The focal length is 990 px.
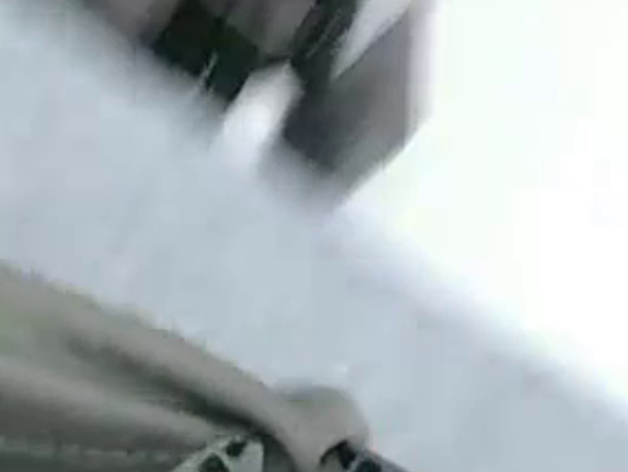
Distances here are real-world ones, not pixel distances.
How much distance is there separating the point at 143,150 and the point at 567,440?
0.334 m

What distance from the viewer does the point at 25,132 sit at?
51.0 cm

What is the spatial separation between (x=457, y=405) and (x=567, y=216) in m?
0.369

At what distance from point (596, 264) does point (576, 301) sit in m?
0.037

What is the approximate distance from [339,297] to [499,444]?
139 mm

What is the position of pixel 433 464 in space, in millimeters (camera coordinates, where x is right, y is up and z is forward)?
(69, -131, 564)

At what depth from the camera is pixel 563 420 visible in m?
0.661

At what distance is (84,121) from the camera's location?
0.539 m

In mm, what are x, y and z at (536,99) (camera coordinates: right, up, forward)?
(233, 142, 1047)

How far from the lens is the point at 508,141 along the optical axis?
3.464 ft

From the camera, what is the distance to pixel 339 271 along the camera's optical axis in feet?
1.968

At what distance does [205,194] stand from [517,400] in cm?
24.5

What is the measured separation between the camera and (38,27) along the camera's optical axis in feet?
1.822

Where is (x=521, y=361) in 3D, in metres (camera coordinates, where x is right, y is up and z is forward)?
(0.141, -0.085, 0.666)

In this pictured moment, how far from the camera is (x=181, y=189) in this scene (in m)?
0.554

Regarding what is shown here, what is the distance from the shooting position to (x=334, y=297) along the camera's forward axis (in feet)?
1.926

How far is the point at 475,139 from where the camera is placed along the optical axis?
1.111m
